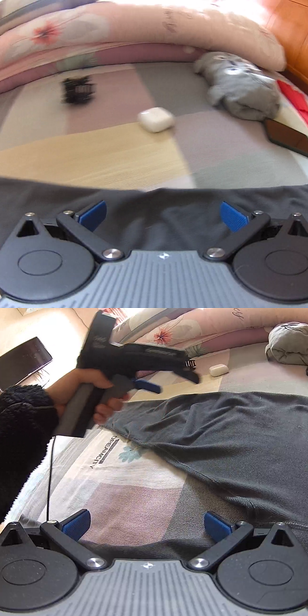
Q: Say the depth of the phone located at 289,139. Report lengths in m. Number only.
A: 0.302
Q: Under 0.6 m from the camera, the patchwork bedsheet located at 118,151?
A: Yes
Q: nearer the camera? the rolled grey cloth located at 239,85 or the point at 192,237
A: point at 192,237
Q: What depth would a depth sensor at the camera report for the white earbud case located at 156,120 (m)? Number only.
A: 0.284
